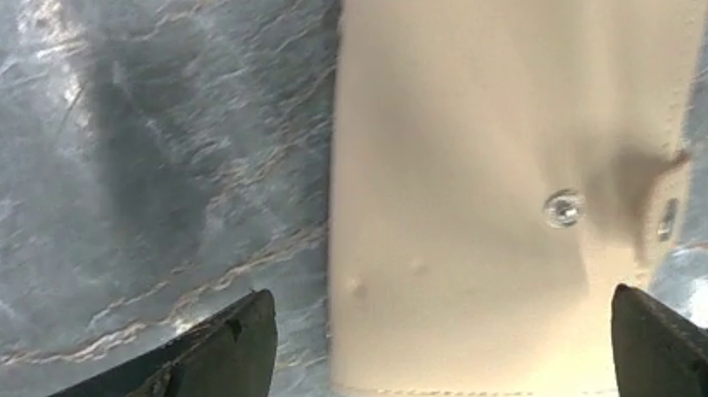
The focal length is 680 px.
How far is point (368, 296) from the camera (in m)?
0.162
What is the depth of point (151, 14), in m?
0.139
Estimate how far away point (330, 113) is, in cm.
15.6
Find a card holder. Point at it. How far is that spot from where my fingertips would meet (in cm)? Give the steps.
Where the fingertips would meet: pixel (441, 312), depth ~ 14.9 cm
Card holder: pixel (512, 164), depth ~ 15.5 cm
Ahead = object depth - fingertip depth = 15.5 - 14.9 = 0.6 cm
Right of the fingertips ~ 1.6 cm
Down from the fingertips ~ -3.3 cm
Straight-line distance = sqrt(ahead**2 + right**2 + down**2) = sqrt(0.6**2 + 1.6**2 + (-3.3)**2) = 3.7 cm
